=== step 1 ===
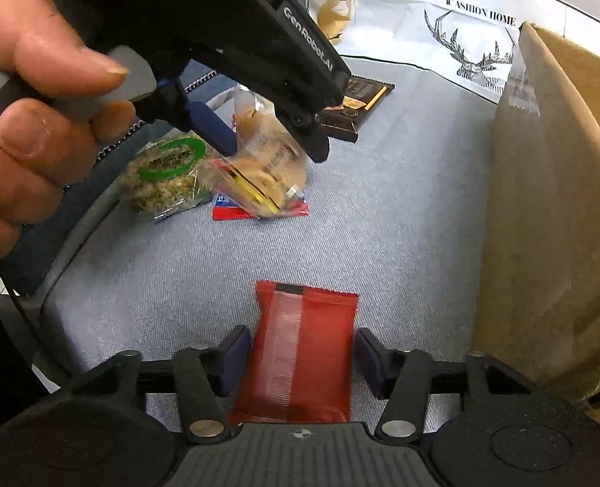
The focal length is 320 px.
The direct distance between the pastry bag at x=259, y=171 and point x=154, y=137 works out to 0.153 m.
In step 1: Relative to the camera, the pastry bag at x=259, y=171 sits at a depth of 0.182 m.
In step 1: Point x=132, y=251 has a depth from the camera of 0.208 m.
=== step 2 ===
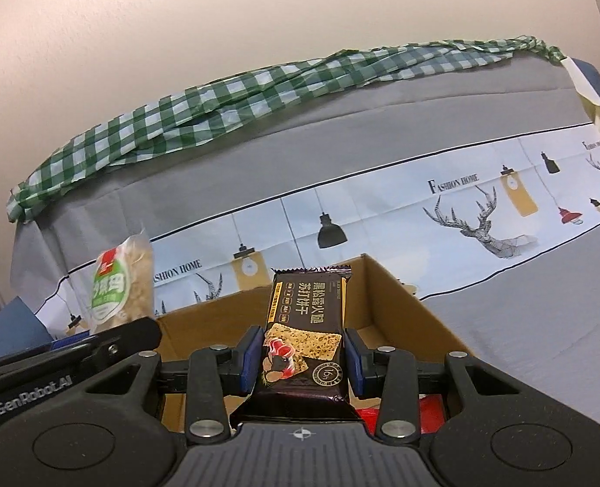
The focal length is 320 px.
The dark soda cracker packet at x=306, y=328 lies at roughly 0.131 m from the camera.
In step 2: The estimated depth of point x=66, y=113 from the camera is 0.643 m.
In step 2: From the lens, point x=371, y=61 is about 0.609 m away.
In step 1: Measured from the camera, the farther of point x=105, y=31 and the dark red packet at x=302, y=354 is the dark red packet at x=302, y=354.
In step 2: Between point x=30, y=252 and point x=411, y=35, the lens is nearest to point x=30, y=252.
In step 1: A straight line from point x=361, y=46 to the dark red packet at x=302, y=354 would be 0.451 m long.
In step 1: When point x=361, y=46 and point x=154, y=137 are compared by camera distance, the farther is point x=361, y=46.
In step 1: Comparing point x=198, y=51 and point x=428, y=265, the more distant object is point x=428, y=265.
